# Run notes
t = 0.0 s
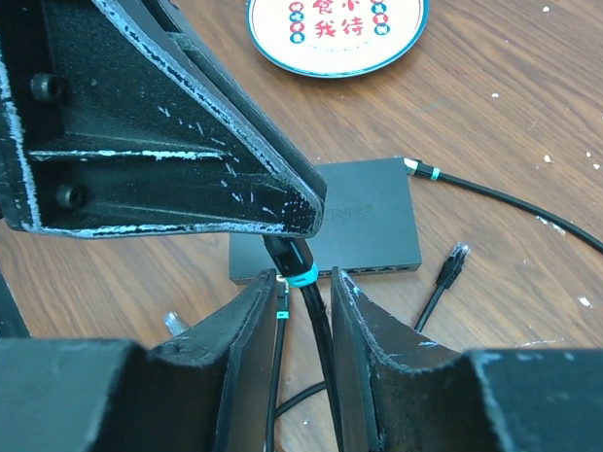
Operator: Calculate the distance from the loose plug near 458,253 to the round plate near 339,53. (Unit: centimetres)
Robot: Roughly 24.9 centimeters.
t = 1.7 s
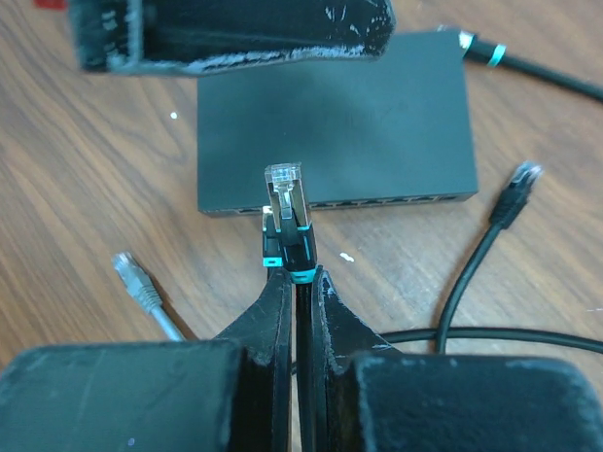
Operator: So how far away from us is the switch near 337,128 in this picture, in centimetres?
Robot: Roughly 22.0 centimeters.
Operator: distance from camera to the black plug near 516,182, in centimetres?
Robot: Roughly 21.9 centimeters.
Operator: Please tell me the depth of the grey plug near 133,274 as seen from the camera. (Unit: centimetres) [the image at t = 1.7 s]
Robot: Roughly 23.6 centimeters.
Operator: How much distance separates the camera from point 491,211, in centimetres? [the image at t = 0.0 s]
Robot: Roughly 34.0 centimeters.
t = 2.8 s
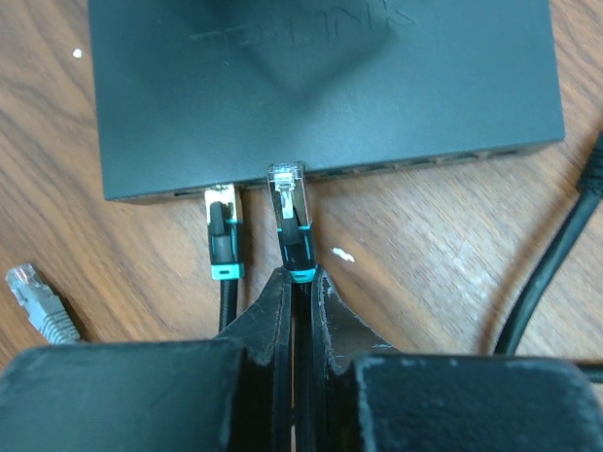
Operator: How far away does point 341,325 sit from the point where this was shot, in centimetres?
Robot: Roughly 9.3 centimeters.
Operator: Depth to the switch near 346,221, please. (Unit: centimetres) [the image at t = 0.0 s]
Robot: Roughly 32.4 centimeters.
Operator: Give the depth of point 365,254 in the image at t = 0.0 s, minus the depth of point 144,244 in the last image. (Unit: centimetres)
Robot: 14.6 centimeters.
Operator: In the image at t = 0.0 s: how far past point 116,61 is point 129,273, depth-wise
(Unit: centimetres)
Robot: Roughly 26.3 centimeters.
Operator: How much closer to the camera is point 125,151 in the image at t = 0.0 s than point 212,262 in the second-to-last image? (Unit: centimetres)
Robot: 14.3 centimeters.
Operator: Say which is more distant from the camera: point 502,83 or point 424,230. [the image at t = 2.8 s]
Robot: Point 424,230.
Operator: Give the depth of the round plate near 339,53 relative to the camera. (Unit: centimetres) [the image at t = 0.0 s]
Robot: Roughly 41.5 centimeters.
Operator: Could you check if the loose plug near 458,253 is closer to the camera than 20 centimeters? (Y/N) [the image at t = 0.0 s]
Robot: N.
